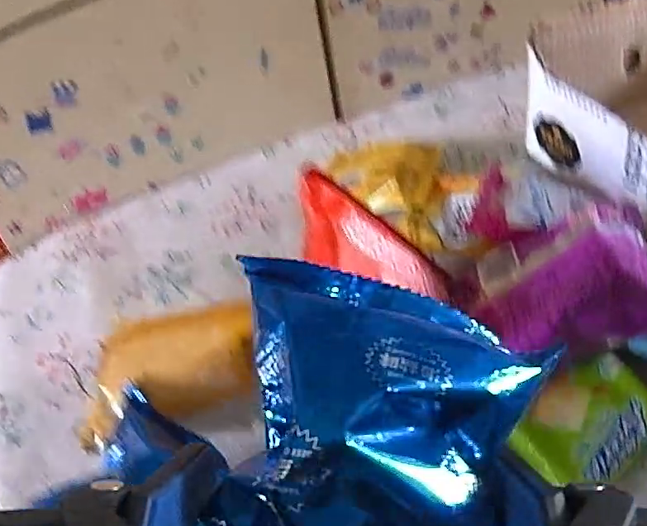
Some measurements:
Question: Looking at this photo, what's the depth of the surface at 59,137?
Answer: It's roughly 38cm from the lens.

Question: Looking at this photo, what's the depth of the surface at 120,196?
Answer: It's roughly 43cm from the lens.

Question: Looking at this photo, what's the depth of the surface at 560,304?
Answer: It's roughly 22cm from the lens.

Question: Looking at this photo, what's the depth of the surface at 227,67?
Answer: It's roughly 40cm from the lens.

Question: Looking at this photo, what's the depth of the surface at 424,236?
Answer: It's roughly 32cm from the lens.

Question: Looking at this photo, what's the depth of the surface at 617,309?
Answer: It's roughly 22cm from the lens.

